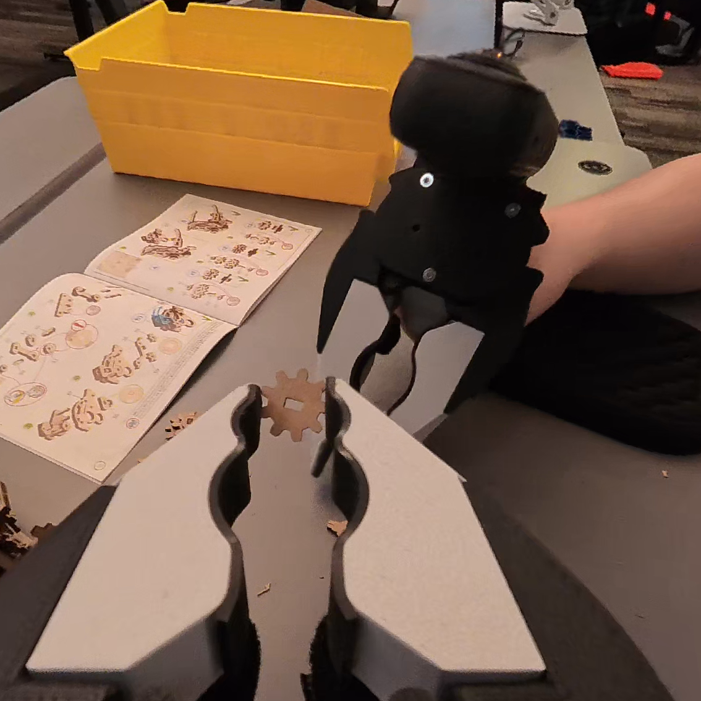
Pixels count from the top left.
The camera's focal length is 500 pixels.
1. So how far away from us is the spot at [269, 690] in this picture?
Options: 9.3 cm | 18.6 cm
18.6 cm
2. So how far away from us is the spot at [489, 107] in this picture?
Options: 3.9 cm | 16.1 cm | 7.9 cm | 1.9 cm
16.1 cm
3. So how far away from us is the spot at [116, 538] in this picture?
Options: 2.4 cm | 4.2 cm | 7.5 cm
7.5 cm
4. So how far away from us is the spot at [36, 628] in this picture?
Options: 5.9 cm | 11.5 cm
5.9 cm
5. So how far away from us is the spot at [246, 92] in this picture?
Options: 45.2 cm | 22.4 cm | 11.1 cm | 91.2 cm
45.2 cm
6. So how far away from us is the spot at [574, 537] in this picture?
Options: 26.3 cm | 18.6 cm
26.3 cm
